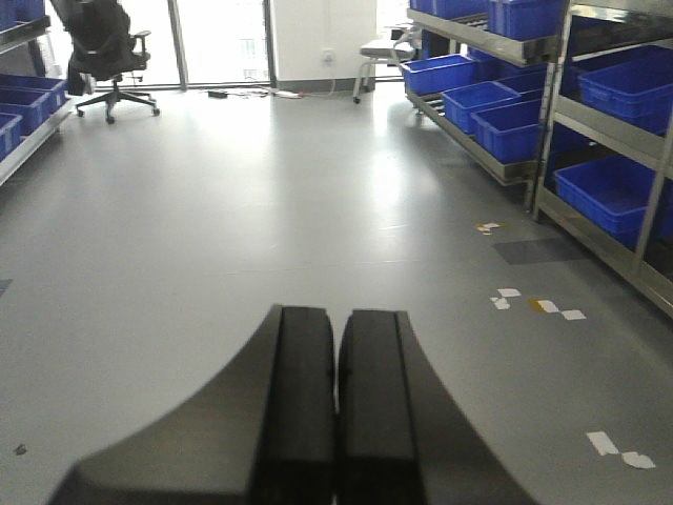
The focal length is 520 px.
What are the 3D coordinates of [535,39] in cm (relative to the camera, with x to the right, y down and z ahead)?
(86.6, -77.9, 212.6)

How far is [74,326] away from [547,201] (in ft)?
6.088

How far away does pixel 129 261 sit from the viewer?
2084mm

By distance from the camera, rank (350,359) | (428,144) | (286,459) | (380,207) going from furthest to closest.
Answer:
(428,144) → (380,207) → (350,359) → (286,459)

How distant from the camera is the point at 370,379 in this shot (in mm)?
90

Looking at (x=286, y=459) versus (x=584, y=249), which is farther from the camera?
(x=584, y=249)

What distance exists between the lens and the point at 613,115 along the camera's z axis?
5.791ft

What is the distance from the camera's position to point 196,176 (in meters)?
2.899

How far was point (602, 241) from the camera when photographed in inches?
72.61

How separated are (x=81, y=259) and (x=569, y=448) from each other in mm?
1823

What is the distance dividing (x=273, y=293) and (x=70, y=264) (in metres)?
0.854

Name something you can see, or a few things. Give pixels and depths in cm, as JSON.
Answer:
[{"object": "grey floor", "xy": [262, 211], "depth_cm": 247.0}]

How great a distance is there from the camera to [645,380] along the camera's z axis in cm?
142.5

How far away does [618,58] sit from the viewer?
203.9cm

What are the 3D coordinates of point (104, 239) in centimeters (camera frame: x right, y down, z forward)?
(-94.1, 3.8, 225.0)

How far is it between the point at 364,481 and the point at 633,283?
190.7cm

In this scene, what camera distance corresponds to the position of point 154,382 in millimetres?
1474

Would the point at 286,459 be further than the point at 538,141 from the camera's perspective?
No
